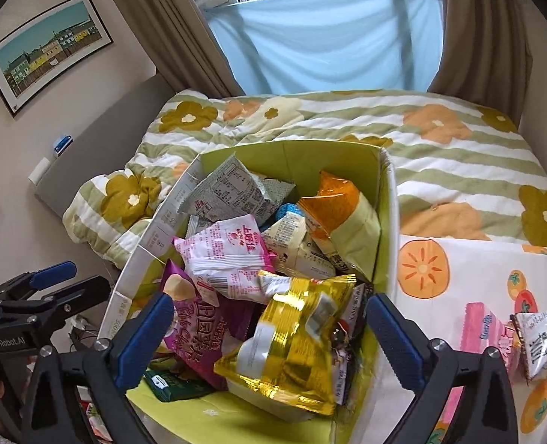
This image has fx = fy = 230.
### depth of pixel <332, 80>
(in centimetres) Round it. Don't use digits.
one hundred sixteen centimetres

### Checking: how far is pixel <375, 280> from pixel <275, 195> in centimetres? Round it. Don't use digits.
sixteen centimetres

### What's the distance to pixel <191, 172> from the camera position in centimetres? Round it. Don't use digits.
thirty centimetres

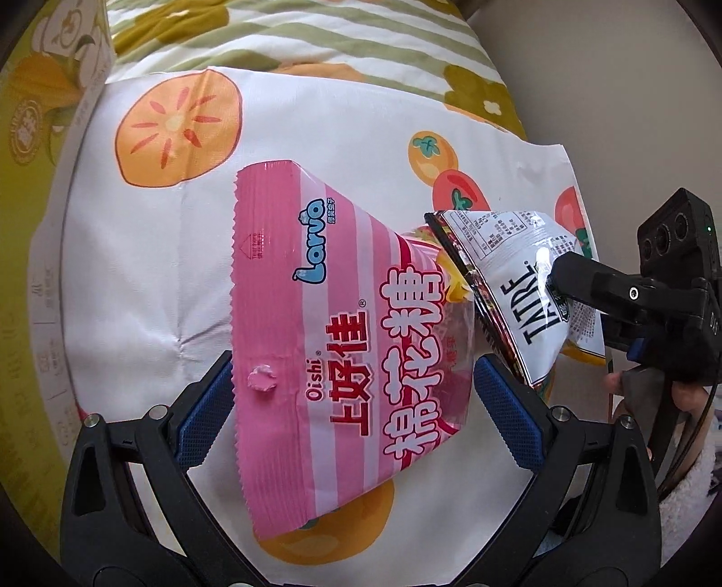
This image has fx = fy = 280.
### depth of pixel <128, 308>
(in centimetres) Round it. Don't use digits.
nine centimetres

### Checking: how far is pixel <367, 278> from pixel <462, 491> in centimetres? Round it. Don't use digits.
nineteen centimetres

### What's the distance to pixel <261, 419> from the camera position in centimetres? Round it. Don't use digits.
six centimetres

